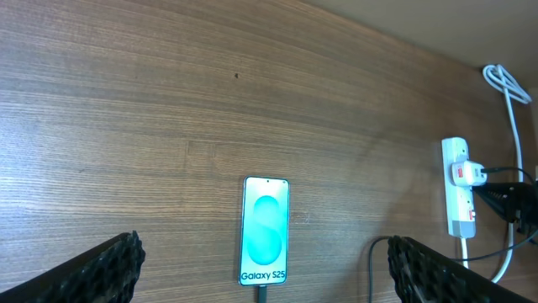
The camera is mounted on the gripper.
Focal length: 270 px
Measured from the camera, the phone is 15.3 inches away.
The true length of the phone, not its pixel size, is 5.6 inches.
